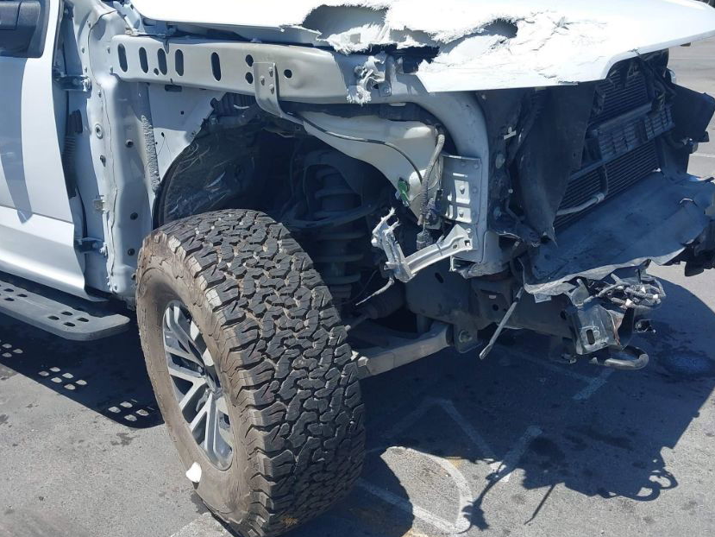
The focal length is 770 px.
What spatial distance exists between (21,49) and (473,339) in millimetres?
2034

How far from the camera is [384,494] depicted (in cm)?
286

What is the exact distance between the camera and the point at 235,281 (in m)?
2.37

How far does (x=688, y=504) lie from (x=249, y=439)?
1.58m

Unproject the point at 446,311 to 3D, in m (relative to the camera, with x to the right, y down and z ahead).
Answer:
(0.31, 0.15, 2.74)

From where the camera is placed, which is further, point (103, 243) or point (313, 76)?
point (103, 243)

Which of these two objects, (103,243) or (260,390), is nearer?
(260,390)

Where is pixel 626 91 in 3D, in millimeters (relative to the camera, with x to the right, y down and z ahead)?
(1024, -675, 2933)

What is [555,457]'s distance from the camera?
9.99 ft

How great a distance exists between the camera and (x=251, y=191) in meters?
3.09

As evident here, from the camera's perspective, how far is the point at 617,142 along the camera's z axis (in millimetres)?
2885

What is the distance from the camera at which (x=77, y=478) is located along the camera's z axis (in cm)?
297

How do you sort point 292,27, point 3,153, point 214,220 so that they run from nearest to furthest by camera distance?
1. point 292,27
2. point 214,220
3. point 3,153

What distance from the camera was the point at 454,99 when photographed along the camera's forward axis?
2066mm

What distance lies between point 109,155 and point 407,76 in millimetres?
1271

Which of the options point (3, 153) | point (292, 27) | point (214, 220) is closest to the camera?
point (292, 27)

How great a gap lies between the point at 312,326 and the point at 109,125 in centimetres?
107

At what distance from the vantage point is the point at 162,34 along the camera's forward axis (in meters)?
2.54

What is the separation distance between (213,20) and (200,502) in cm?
169

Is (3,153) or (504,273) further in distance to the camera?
(3,153)

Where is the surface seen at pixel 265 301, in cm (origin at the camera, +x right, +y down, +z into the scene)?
(-28, 10, 236)

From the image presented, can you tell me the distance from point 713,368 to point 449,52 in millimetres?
2436

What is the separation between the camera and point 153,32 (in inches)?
101
